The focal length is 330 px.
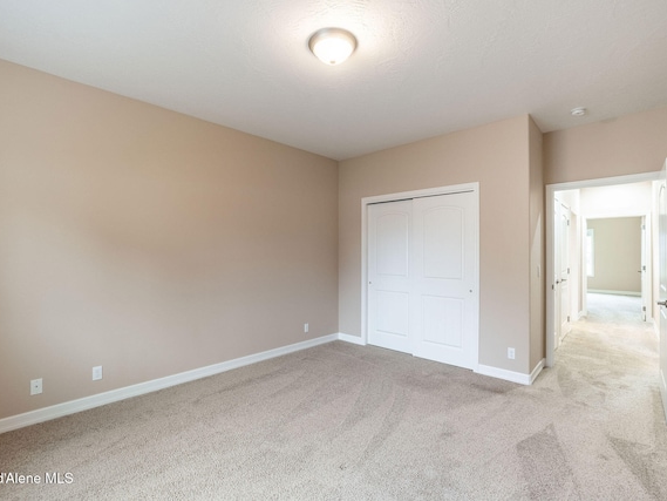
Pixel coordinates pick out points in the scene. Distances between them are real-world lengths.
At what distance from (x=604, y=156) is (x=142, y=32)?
4360 millimetres

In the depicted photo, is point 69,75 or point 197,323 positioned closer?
point 69,75

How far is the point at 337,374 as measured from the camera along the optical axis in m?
3.62

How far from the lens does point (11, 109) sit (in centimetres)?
245

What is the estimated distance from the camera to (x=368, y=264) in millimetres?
4902

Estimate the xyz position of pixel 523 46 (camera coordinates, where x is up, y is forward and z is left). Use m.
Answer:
(1.38, 2.29, -1.28)

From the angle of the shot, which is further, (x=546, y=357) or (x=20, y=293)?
(x=546, y=357)

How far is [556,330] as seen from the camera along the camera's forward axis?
15.3 ft

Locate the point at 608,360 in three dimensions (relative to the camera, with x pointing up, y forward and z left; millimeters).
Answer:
(-1329, 4096, -3315)

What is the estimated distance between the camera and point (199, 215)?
3.53 metres

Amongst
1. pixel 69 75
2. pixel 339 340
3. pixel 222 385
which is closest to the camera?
pixel 69 75

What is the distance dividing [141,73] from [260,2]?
1334 millimetres

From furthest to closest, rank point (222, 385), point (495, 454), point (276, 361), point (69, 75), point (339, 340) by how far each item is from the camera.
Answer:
1. point (339, 340)
2. point (276, 361)
3. point (222, 385)
4. point (69, 75)
5. point (495, 454)

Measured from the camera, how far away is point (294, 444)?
2.31 m

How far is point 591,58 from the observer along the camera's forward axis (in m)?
2.43

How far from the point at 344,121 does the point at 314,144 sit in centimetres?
88

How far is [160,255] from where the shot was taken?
127 inches

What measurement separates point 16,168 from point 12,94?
21.8 inches

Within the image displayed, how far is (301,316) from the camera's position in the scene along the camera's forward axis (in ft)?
15.0

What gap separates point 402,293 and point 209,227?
2608 mm

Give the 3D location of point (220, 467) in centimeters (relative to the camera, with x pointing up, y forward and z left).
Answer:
(-134, 205, 70)

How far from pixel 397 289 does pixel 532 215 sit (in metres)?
1.84

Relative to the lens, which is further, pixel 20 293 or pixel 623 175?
pixel 623 175
